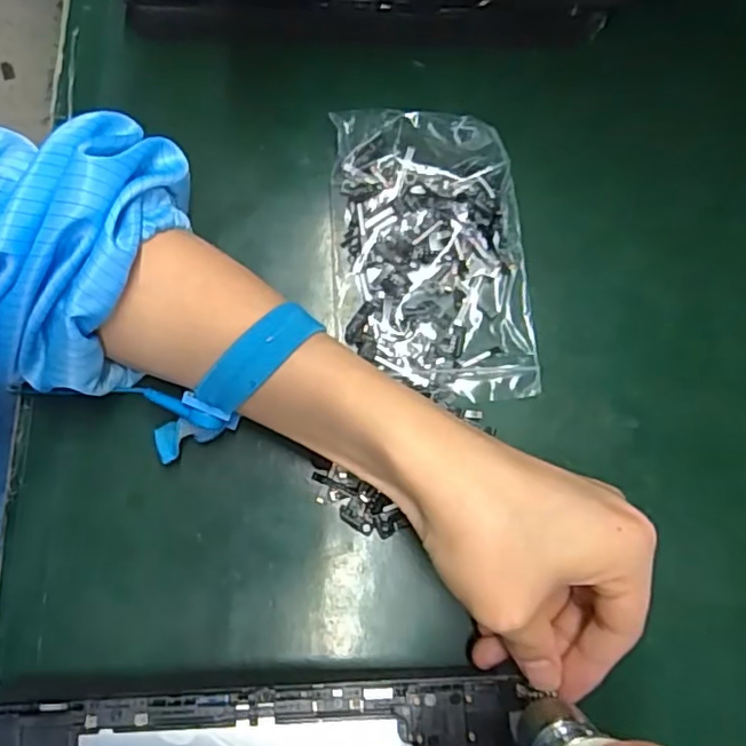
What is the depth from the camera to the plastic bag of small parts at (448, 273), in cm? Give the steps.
Edges: (434, 112), (436, 396)
Real size across the view ≈ 14.0 cm
Size in pixels = √((436 − 434)² + (396 − 112)²) = 284 px
Focal length ≈ 660 px
Depth = focal length × real size ÷ size in pixels = 660 × 14.0 ÷ 284 = 32.5 cm
